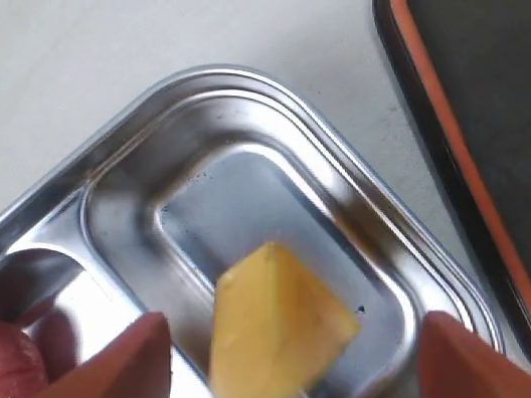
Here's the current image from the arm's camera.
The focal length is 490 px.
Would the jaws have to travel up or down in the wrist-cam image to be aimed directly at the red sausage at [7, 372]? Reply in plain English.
For pointing at the red sausage at [7, 372], the required shift in the wrist image is down.

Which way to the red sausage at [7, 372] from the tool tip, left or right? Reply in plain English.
Compared with the jaws, the red sausage at [7, 372] is off to the left.

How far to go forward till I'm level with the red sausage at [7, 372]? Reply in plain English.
The red sausage at [7, 372] lies ahead of the gripper tips, along the gripper axis, by 0.056m.

